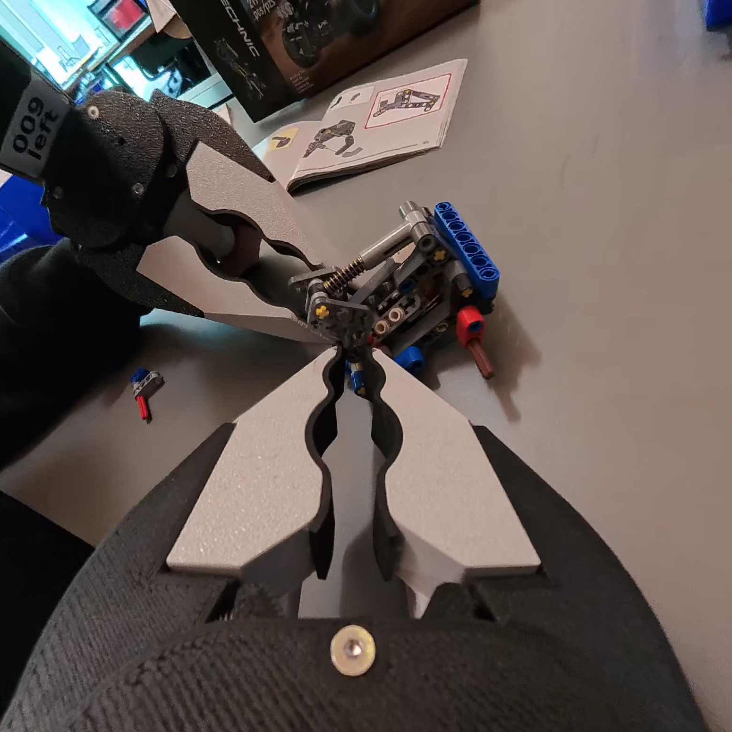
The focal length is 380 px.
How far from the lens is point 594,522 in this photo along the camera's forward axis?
0.368 ft

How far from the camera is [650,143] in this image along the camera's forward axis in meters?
0.178

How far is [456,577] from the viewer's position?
62mm

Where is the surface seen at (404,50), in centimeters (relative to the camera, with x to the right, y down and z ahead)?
(3.5, -28.6, 36.7)

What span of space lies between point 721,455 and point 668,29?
0.758 feet

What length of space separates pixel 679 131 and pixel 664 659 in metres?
0.208

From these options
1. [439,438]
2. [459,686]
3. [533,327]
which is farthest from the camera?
[533,327]

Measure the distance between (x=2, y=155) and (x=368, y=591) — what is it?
0.225 m

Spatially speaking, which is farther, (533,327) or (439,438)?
(533,327)

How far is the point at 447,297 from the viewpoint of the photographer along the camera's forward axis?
149 millimetres

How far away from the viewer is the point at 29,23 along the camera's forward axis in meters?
4.007

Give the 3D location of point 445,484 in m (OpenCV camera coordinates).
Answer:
(0.016, 0.025, 0.078)

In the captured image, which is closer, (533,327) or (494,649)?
(494,649)

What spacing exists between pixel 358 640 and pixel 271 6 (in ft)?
1.575

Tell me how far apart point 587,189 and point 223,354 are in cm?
21.7

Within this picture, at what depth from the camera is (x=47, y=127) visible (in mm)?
172

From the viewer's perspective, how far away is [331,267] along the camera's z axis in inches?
6.28

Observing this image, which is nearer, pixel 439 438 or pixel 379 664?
pixel 379 664

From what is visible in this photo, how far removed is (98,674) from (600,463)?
0.131 m

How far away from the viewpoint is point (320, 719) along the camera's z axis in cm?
4.1

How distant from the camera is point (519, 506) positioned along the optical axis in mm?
73

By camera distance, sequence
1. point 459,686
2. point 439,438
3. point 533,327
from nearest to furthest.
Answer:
point 459,686, point 439,438, point 533,327

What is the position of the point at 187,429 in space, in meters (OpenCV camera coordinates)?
(-0.107, 0.040, 0.222)
